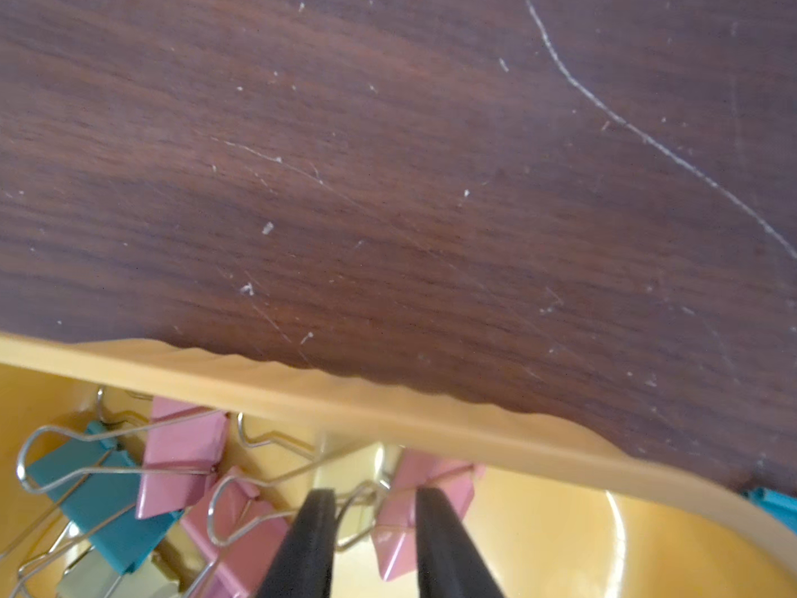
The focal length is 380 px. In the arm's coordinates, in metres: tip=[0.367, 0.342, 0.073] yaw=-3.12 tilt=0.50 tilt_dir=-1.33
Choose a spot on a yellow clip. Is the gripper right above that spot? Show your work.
Yellow clip: at (357, 471)
Spot straight below the gripper: (374, 443)
Offset right in the image ~ -0.006 m
Offset up in the image ~ -0.011 m
Image right, in the arm's axes = (cos(yaw), sin(yaw)) = (cos(-3.12), sin(-3.12)) = (-1.000, -0.022)
Image up, in the arm's axes = (-sin(yaw), cos(yaw)) = (0.022, -1.000)
Move = offset right * image right + offset up * image up = -0.006 * (-1.000, -0.022) + (-0.011) * (0.022, -1.000) = (0.006, 0.011) m
Goal = tip + move = (0.367, 0.342) + (0.006, 0.011) = (0.373, 0.353) m
Distance to move = sqrt(0.006**2 + 0.011**2) = 0.013 m
Lined up (within 0.02 m)? 0.013 < 0.02, so yes
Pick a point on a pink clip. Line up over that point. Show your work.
Pink clip: at (399, 523)
Spot straight below the gripper: (374, 443)
Offset right in the image ~ 0.010 m
Offset up in the image ~ -0.023 m
Image right, in the arm's axes = (cos(yaw), sin(yaw)) = (cos(-3.12), sin(-3.12)) = (-1.000, -0.022)
Image up, in the arm's axes = (-sin(yaw), cos(yaw)) = (0.022, -1.000)
Move = offset right * image right + offset up * image up = 0.010 * (-1.000, -0.022) + (-0.023) * (0.022, -1.000) = (-0.011, 0.023) m
Goal = tip + move = (0.367, 0.342) + (-0.011, 0.023) = (0.356, 0.365) m
Distance to move = sqrt((-0.011)**2 + 0.023**2) = 0.025 m
Lined up before moving (within 0.02 m)? 0.025 >= 0.02, so no
